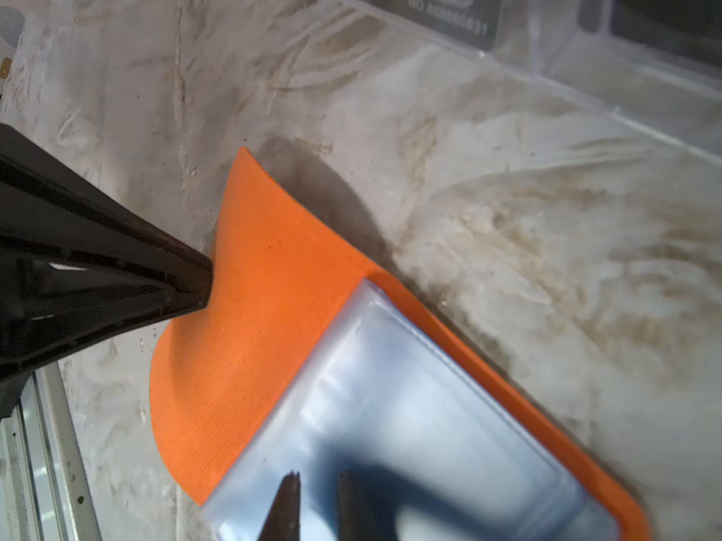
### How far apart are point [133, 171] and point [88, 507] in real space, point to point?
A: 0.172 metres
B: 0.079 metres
A

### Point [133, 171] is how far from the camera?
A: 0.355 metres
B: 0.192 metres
B

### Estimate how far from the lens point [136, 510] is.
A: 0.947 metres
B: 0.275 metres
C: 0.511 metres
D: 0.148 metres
D

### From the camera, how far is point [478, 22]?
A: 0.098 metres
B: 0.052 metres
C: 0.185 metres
A

